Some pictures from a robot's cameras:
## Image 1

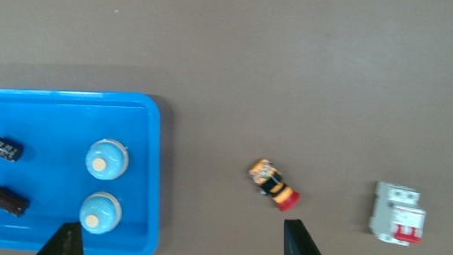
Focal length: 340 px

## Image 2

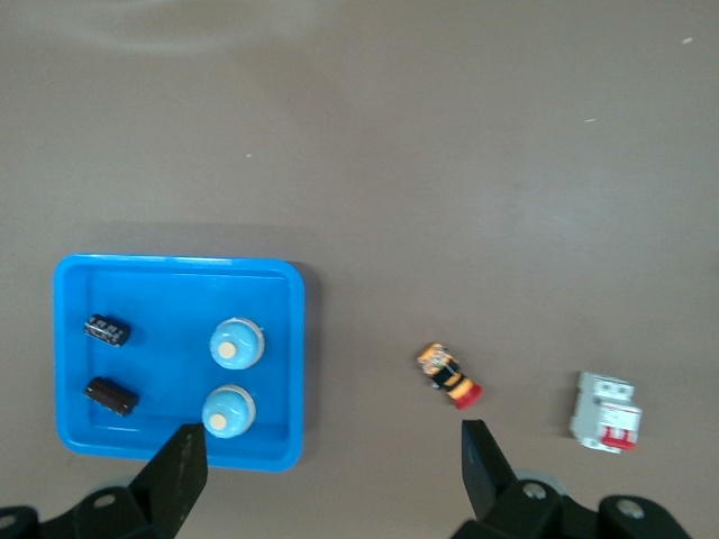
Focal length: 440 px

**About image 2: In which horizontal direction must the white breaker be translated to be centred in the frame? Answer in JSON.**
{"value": "left"}

